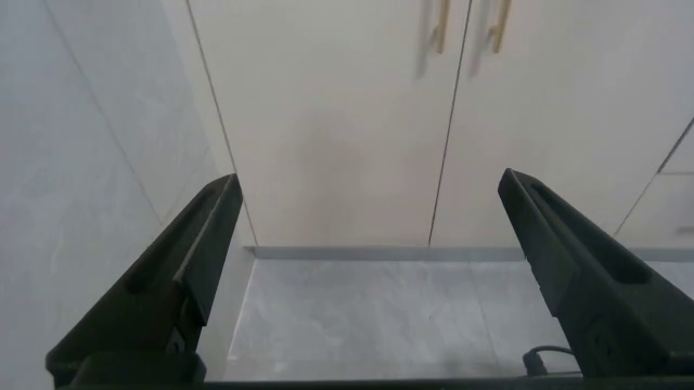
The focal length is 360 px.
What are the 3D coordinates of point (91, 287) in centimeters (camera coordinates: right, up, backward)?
(-27.3, -9.5, -37.0)

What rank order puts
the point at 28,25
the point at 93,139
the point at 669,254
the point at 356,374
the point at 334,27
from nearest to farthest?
the point at 28,25, the point at 93,139, the point at 334,27, the point at 356,374, the point at 669,254

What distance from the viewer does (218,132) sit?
61.9cm

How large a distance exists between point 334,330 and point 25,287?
23.65 inches

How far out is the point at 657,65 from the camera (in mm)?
544

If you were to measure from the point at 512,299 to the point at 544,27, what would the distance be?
2.001 feet

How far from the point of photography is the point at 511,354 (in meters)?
0.739

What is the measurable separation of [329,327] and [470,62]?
61.8cm

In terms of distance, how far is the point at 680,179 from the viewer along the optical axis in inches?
27.51

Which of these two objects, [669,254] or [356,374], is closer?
[356,374]

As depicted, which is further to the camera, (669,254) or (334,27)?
(669,254)

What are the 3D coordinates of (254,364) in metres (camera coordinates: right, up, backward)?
(-0.197, -0.356, -0.747)

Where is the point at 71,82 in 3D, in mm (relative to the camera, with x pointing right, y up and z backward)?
(-274, 117, -342)

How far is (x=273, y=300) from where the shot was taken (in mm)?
854

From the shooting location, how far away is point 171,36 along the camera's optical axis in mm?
503

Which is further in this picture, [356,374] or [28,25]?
[356,374]

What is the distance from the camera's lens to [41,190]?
1.032 feet

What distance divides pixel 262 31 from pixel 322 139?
0.659 ft

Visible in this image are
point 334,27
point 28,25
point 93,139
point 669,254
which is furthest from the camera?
point 669,254

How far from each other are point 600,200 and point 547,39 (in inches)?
16.09

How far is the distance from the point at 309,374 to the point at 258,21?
0.669 m

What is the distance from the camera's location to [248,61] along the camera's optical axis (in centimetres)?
53.8

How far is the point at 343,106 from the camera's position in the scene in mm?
590
